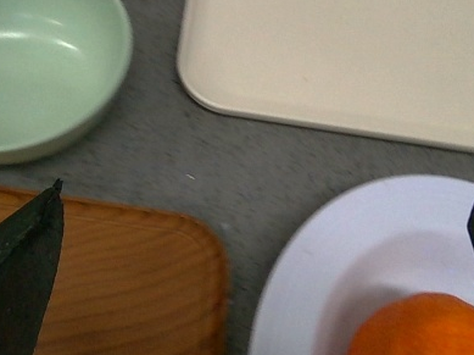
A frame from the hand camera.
[request] With the least rotation, the arm should get the wooden board located at (133, 328) off the edge of the image. Should the camera yaw left or right?
[reply] right
[request] Which side of the image, left or right, is nearer to the wooden board located at (133, 328)?
[reply] left
[request] Looking at this photo directly, which side of the picture is the orange located at (428, 349) on, left or right?
[reply] right
